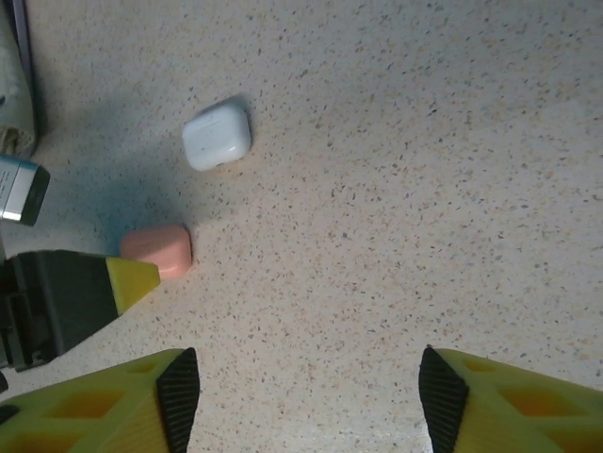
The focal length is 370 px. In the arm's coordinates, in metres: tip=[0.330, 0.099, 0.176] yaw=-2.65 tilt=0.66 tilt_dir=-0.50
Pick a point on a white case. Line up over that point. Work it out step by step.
White case: pixel (217, 134)
Spot straight below the gripper: (405, 299)
Error right in the image ≈ -0.136 m
Error up in the image ≈ 0.125 m
Image right, in the arm's axes = (cos(yaw), sin(yaw)) = (cos(-2.65), sin(-2.65)) = (-0.882, -0.472)
Image up, in the arm's axes = (-sin(yaw), cos(yaw)) = (0.472, -0.882)
Move = error right × image right + error up × image up = -0.136 × (-0.882, -0.472) + 0.125 × (0.472, -0.882) = (0.179, -0.046) m
Goal = tip + move = (0.330, 0.099) + (0.179, -0.046) = (0.509, 0.053) m
Distance to move = √(0.179² + (-0.046)²) = 0.185 m
Lined up already (within 0.02 m)? 0.185 ≥ 0.02, so no
